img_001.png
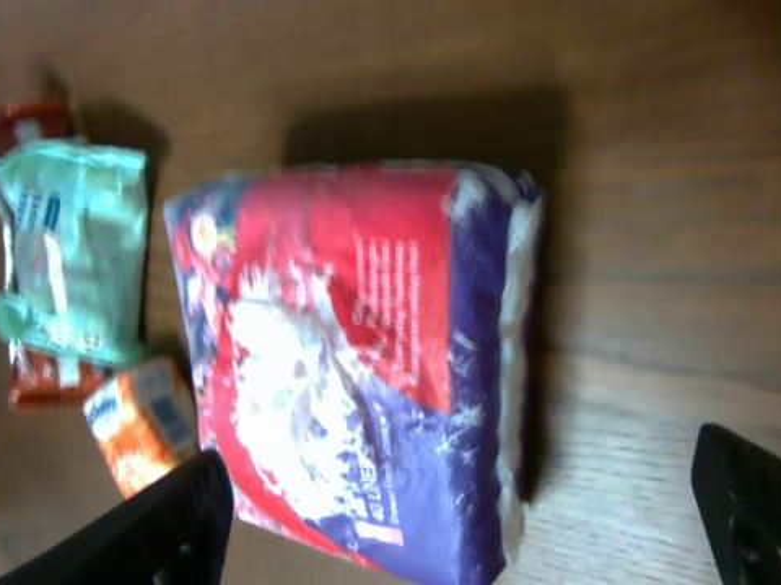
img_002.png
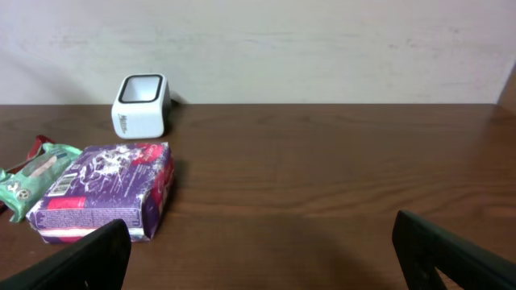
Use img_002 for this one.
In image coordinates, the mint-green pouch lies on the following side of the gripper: left.
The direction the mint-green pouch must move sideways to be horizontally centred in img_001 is right.
